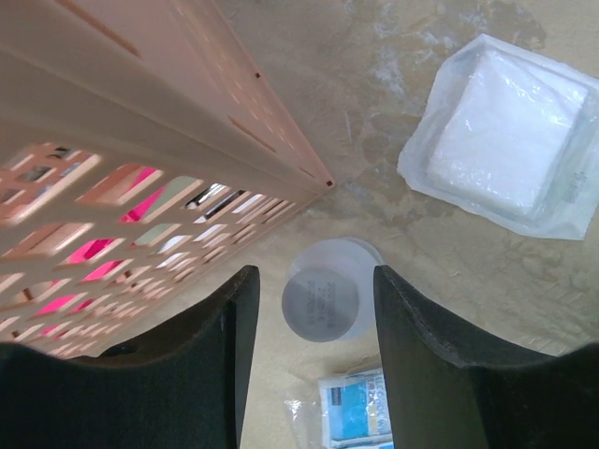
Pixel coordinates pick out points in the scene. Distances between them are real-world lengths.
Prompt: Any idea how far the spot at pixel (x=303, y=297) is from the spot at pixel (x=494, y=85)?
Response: Roughly 16.0cm

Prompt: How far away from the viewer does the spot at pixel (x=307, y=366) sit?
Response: Roughly 25.0cm

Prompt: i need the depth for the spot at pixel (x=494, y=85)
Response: Roughly 21.4cm

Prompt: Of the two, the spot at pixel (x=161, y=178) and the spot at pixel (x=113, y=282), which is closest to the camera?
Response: The spot at pixel (x=161, y=178)

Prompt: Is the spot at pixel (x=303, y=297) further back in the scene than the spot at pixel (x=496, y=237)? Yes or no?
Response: No

